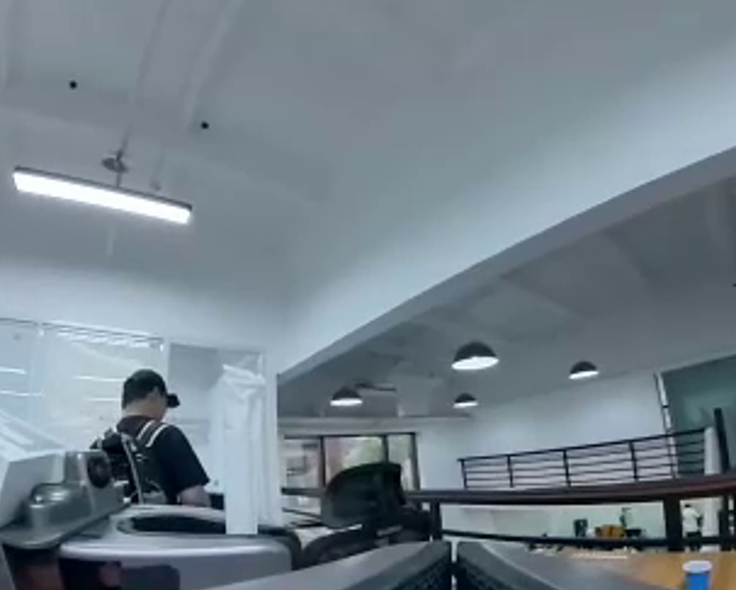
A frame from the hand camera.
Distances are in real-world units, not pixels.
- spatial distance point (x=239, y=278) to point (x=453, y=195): 2.71 m
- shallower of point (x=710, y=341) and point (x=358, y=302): point (x=358, y=302)
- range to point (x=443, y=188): 2.43 m
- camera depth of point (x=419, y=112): 2.92 m
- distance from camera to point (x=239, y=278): 4.17 m
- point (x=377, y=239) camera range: 2.94 m
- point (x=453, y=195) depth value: 2.32 m
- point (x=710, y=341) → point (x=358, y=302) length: 6.22 m
